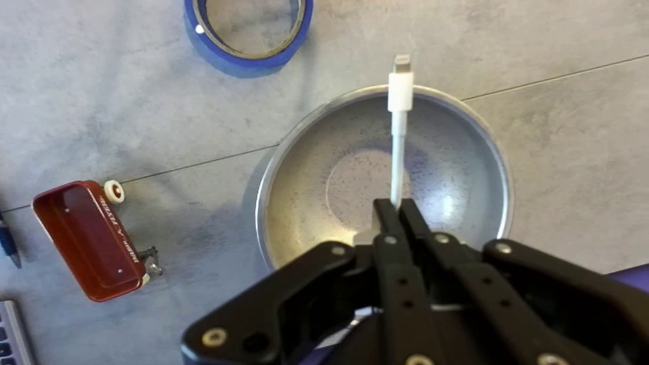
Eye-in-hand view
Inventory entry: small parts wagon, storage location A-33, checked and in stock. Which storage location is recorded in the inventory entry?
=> Storage location A-33.
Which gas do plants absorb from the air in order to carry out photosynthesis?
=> Plants absorb carbon dioxide for photosynthesis.
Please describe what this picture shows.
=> A black gripper holds a white cable with a metal-tipped connector above a metal bowl on a grey surface, with a roll of tape and a small red wagon-like object nearby.
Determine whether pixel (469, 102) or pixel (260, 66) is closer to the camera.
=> Pixel (260, 66).
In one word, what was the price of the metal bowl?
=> Unknown; the photo cannot tell.
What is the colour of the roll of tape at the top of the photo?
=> The roll of tape is blue.
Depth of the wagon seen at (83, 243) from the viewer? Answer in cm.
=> 31.8 cm.
